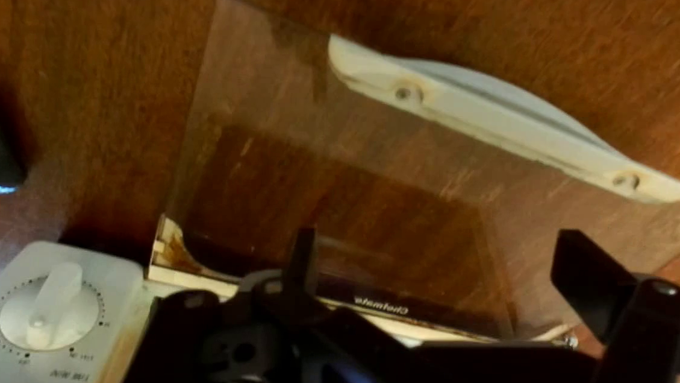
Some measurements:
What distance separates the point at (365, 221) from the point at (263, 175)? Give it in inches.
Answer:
Approximately 2.7 in
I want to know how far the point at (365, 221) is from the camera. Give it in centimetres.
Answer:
Approximately 27.2 cm
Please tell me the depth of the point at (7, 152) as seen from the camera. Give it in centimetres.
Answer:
Approximately 22.5 cm
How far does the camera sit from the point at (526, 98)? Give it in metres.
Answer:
Approximately 0.218 m
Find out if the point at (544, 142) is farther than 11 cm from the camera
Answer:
Yes
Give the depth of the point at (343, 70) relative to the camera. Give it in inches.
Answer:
Approximately 7.2 in
